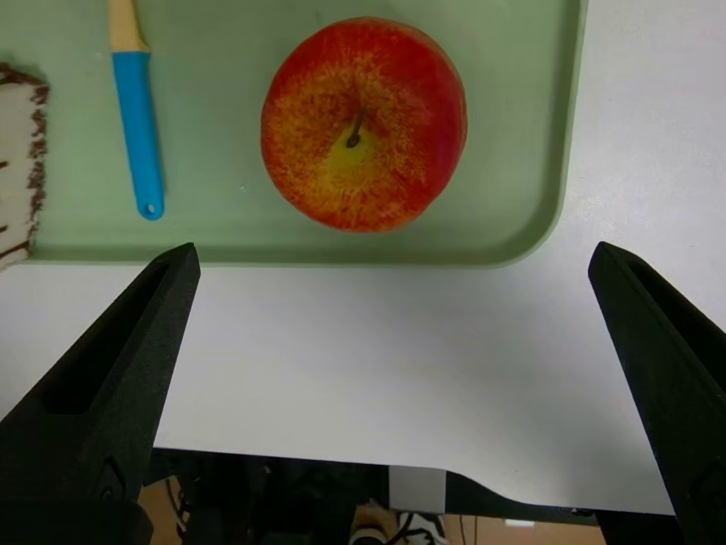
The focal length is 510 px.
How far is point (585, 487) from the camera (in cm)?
31.0
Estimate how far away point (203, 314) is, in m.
0.30
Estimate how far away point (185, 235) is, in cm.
27.6
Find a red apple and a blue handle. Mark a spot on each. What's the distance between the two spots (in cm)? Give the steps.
Red apple: pixel (363, 118), depth: about 17.2 cm
Blue handle: pixel (129, 60), depth: about 22.8 cm
Offset across the image: about 11.3 cm
Depth offset = 22.8 - 17.2 = 5.6 cm
Total distance = sqrt(offset across the image^2 + depth offset^2) = sqrt(11.3^2 + 5.6^2) = 12.6 cm
